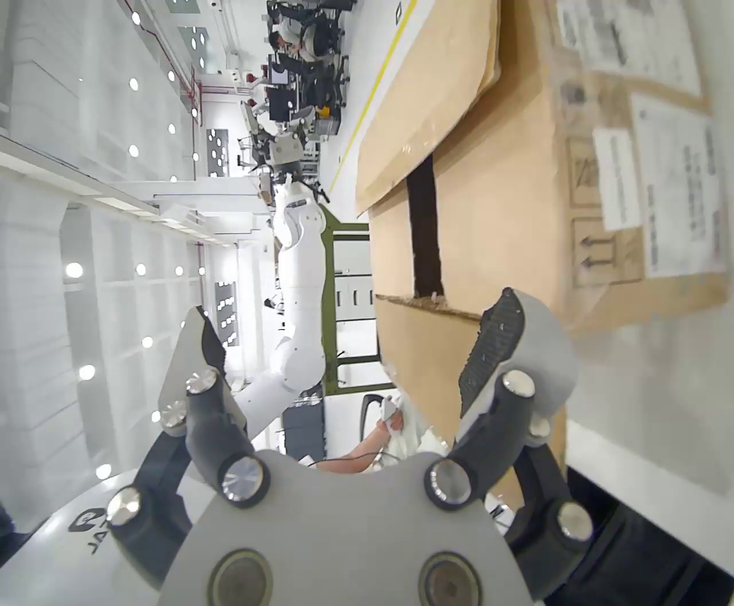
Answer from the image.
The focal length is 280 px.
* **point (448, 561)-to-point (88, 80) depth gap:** 3.569 m
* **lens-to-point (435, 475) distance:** 0.054 m
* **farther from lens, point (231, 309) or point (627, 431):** point (231, 309)
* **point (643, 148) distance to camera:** 0.125 m
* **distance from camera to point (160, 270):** 5.619 m
